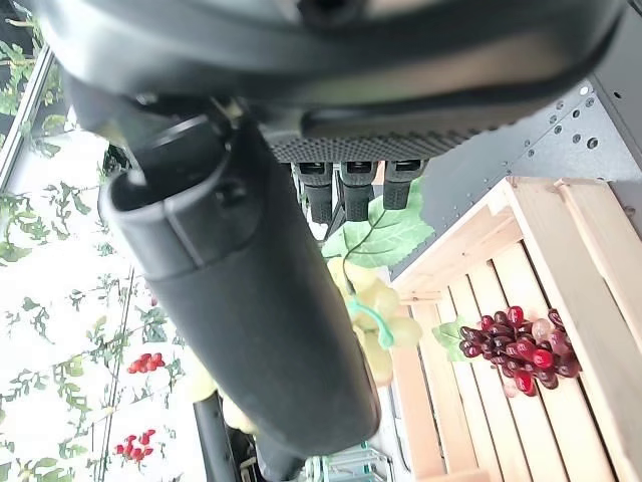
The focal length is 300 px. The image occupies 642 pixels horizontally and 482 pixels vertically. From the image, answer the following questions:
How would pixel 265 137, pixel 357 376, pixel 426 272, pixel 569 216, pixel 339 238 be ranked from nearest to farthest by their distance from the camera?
pixel 265 137
pixel 357 376
pixel 339 238
pixel 569 216
pixel 426 272

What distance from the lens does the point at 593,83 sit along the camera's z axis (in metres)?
0.36

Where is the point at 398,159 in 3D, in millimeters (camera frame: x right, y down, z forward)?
(27, -31, 101)

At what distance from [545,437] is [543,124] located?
1.462 ft

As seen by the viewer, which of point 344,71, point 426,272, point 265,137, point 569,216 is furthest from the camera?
point 426,272

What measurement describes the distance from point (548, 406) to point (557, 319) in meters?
0.16

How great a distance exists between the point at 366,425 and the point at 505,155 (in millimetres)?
526

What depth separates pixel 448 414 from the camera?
1.919ft

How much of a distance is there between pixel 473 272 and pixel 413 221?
1.365ft

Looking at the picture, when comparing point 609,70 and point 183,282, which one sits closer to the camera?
point 183,282

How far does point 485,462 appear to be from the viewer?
54.3 centimetres

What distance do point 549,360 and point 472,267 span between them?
0.21 metres

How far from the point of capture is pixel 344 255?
19.9 centimetres

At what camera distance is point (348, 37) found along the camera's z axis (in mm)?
44

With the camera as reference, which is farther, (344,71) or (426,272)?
(426,272)

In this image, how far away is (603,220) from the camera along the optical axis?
316mm

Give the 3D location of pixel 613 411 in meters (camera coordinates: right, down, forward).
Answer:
(0.238, 0.129, 0.237)

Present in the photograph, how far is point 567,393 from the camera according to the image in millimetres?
393

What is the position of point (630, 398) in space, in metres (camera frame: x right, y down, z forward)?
(0.259, 0.122, 0.243)

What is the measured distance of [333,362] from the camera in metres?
0.08

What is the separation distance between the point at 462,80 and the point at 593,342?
321 mm

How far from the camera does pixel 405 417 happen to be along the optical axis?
580 millimetres

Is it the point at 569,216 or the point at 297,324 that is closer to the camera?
the point at 297,324
